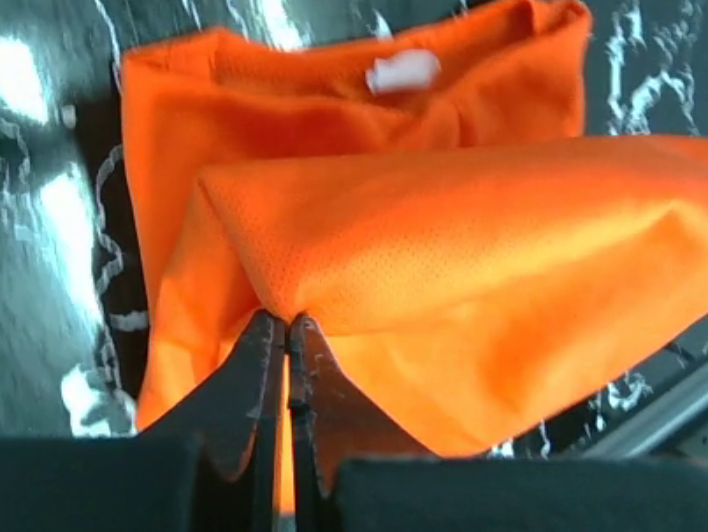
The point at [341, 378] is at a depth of 4.1 in.
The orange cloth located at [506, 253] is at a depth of 6.6 in.
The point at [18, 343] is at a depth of 8.8 in.
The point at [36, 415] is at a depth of 9.2 in.
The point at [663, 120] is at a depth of 15.2 in.
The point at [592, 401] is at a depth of 17.3 in.
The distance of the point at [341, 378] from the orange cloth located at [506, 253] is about 3.0 in.
